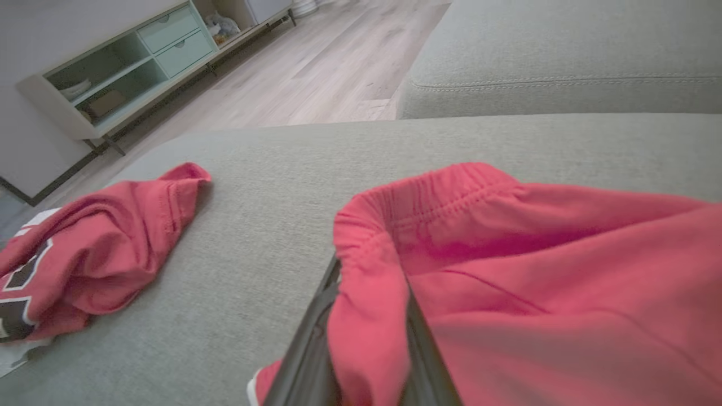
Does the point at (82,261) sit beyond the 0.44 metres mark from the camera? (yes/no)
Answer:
no
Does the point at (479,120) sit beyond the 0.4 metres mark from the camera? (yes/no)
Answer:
no
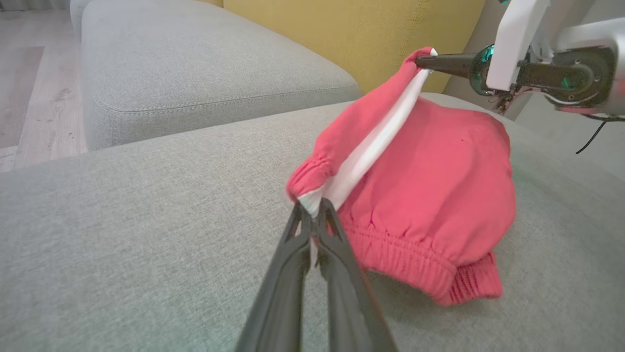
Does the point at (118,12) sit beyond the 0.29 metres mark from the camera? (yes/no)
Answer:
yes
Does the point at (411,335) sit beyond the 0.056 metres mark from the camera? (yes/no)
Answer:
yes
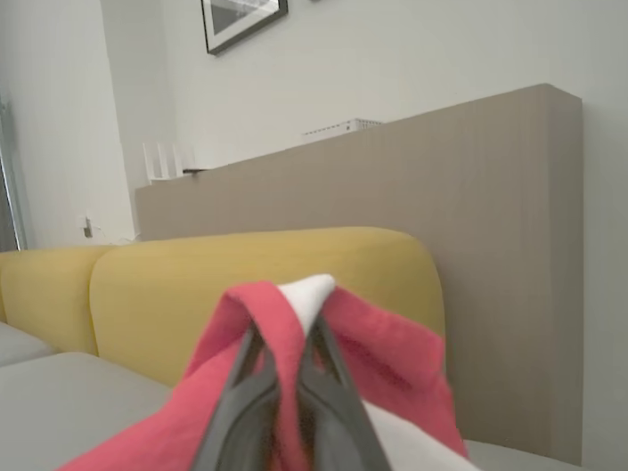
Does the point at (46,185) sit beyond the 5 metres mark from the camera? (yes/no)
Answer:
no
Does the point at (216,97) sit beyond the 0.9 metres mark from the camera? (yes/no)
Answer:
yes
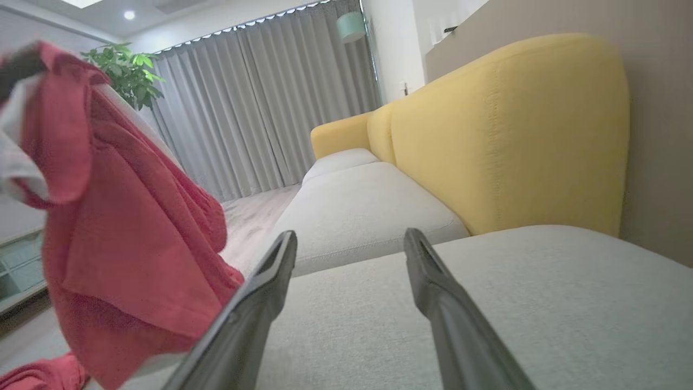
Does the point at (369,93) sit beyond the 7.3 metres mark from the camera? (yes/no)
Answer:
no
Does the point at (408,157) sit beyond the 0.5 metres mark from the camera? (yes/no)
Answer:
yes
